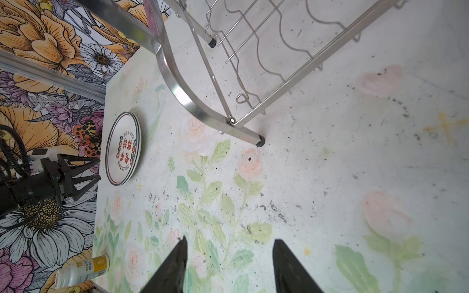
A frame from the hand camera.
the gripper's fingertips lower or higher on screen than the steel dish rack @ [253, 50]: lower
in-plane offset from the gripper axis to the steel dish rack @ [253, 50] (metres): right 0.04, up 0.11
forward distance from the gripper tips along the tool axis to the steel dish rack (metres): 0.26
